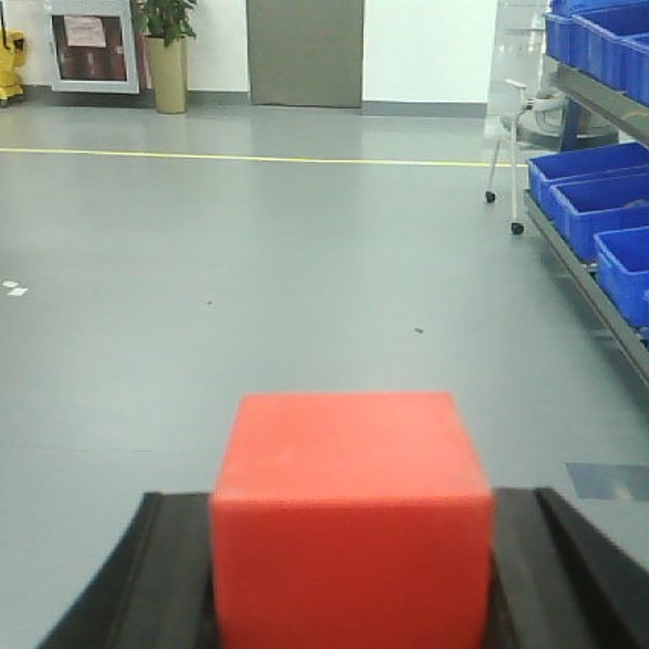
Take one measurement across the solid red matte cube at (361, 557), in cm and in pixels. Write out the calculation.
True size ≈ 3.3 cm
Edges: (215, 560), (488, 556)
Size in the image = √((488 − 215)² + (560 − 556)²) = 273 px
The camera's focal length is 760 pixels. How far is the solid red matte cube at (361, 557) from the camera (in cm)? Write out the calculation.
Distance from the camera = focal length × true size ÷ size in the image = 760 × 3.3 ÷ 273 = 9.2 cm
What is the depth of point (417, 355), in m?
2.281
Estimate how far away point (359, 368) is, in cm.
220.3
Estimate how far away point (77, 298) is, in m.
2.637
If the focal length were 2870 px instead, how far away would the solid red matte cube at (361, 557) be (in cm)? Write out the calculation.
Distance from the camera = focal length × true size ÷ size in the image = 2870 × 3.3 ÷ 273 = 34.7 cm
